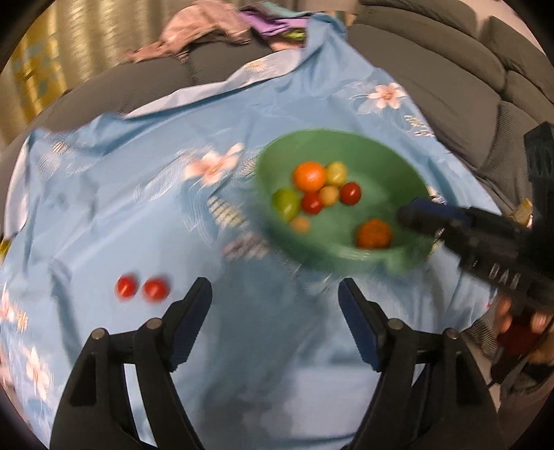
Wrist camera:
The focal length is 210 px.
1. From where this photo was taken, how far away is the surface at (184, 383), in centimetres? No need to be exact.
15 cm
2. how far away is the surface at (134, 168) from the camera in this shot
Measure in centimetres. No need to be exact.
32 cm
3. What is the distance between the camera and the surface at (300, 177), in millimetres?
273 mm
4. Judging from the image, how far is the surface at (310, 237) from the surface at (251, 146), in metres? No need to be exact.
0.25 m
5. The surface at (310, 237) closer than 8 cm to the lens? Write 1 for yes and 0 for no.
0
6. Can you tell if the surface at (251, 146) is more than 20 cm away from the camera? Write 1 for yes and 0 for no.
1
